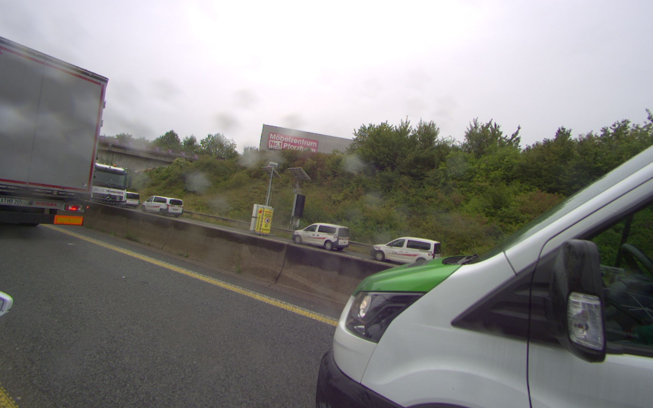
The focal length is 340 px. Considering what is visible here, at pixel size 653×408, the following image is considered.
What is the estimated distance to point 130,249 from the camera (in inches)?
324

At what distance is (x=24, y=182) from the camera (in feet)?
23.2

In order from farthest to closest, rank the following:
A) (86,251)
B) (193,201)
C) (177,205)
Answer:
1. (193,201)
2. (177,205)
3. (86,251)

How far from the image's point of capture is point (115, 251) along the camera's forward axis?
25.5 ft

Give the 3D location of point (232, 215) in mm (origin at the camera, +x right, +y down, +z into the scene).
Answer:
(-9577, 190, 33691)

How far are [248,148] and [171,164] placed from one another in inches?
802

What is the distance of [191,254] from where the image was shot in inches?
325

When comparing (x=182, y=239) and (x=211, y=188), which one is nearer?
(x=182, y=239)

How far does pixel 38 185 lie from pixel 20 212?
2.66 metres

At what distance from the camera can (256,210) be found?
29000 mm

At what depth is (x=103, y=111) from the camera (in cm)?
827

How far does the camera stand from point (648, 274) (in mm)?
1014

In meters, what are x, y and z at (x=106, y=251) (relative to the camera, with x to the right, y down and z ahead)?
(-4.93, 0.83, 7.47)

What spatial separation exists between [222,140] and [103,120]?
2712 inches

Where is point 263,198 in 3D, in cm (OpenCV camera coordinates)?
(-700, -154, 3621)

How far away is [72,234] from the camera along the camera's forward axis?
30.6 feet

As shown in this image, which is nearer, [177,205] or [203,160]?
[177,205]

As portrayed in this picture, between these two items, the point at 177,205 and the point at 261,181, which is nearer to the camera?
the point at 177,205

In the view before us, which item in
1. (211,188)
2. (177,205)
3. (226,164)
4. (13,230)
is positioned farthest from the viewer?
(226,164)

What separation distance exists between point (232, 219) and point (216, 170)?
64.6 ft

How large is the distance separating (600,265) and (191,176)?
171ft

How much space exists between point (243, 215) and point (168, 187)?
2362 centimetres

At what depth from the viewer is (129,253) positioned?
7.74 meters
